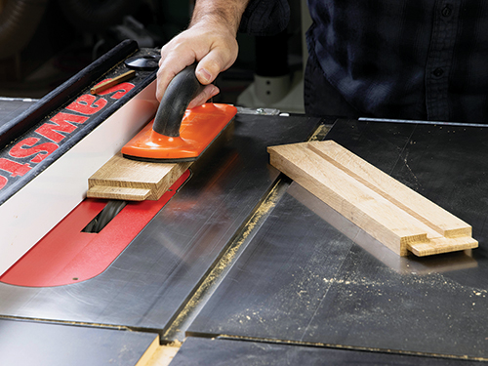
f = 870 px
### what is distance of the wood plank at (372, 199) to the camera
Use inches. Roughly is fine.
It's roughly 43 inches from the lens.

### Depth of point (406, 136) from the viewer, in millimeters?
Roughly 1292 millimeters from the viewpoint.

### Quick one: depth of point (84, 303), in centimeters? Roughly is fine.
Close to 96 centimeters.

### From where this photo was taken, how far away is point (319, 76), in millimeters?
1632 millimeters from the camera.

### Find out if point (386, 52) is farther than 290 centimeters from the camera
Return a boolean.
false

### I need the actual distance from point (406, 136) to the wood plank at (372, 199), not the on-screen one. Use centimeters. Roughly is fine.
They're about 24 centimeters apart.

